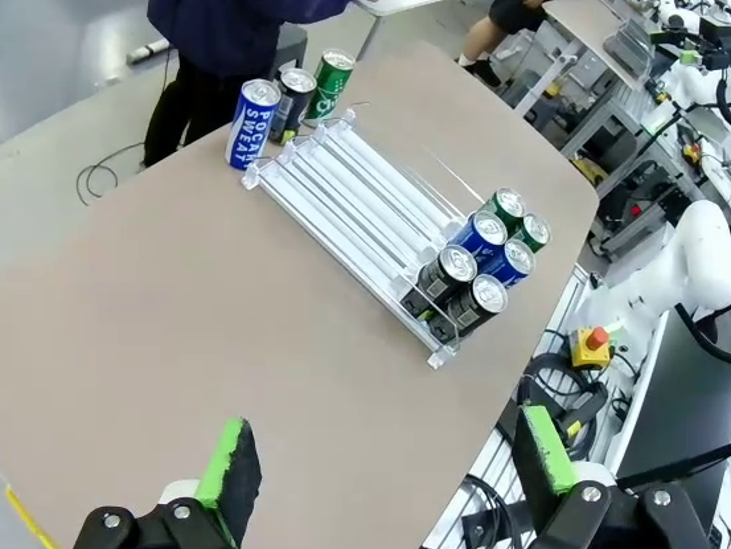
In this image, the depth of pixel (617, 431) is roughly 91.3 cm.
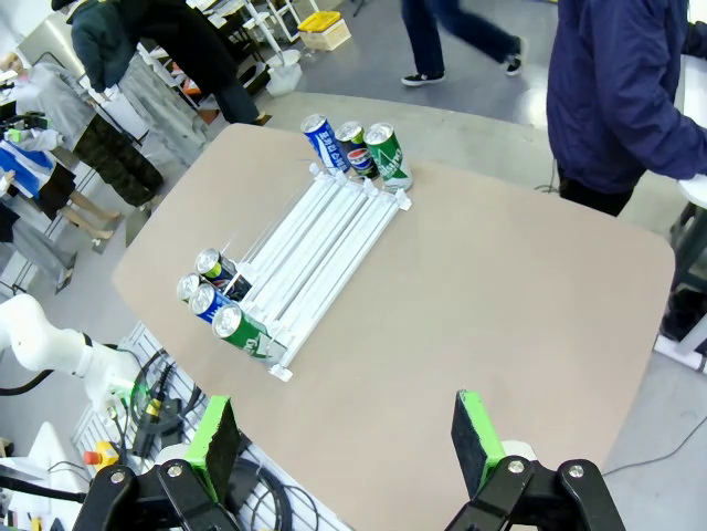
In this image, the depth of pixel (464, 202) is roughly 66.9 cm.
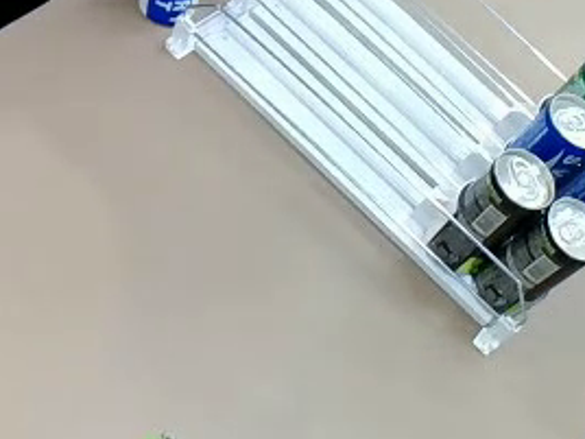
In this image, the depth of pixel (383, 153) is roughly 68.4 cm.
